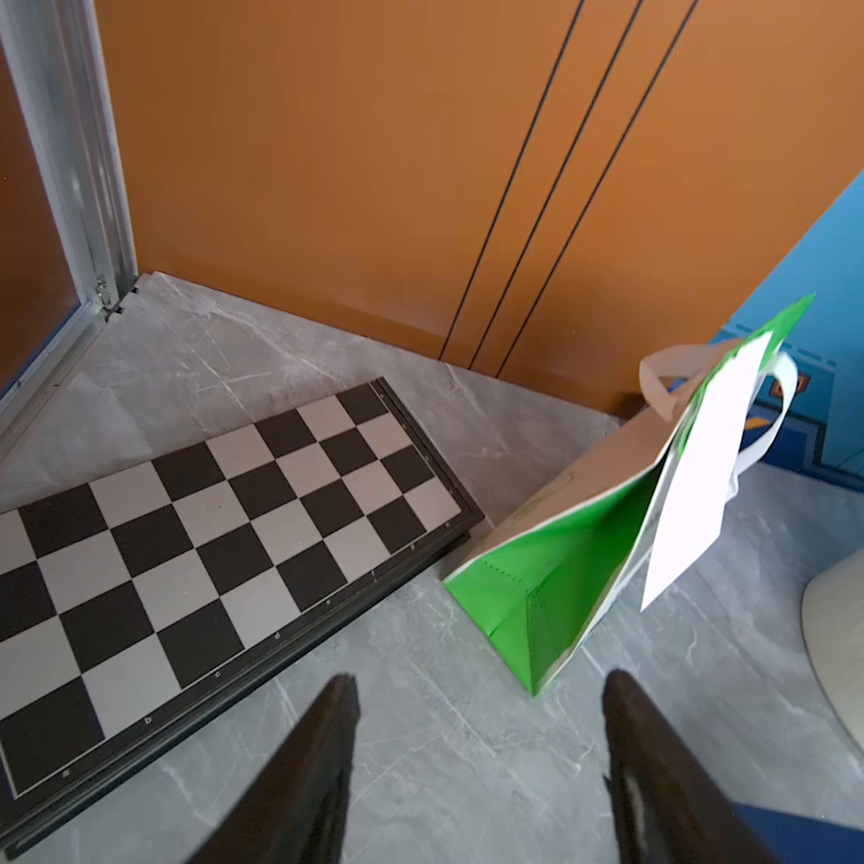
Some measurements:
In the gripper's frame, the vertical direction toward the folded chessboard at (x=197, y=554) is down.
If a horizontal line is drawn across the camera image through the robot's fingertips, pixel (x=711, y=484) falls above it.
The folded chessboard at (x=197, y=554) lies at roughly 312 millimetres from the camera.
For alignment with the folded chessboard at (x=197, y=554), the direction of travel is left.
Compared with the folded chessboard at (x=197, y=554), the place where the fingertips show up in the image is lower.
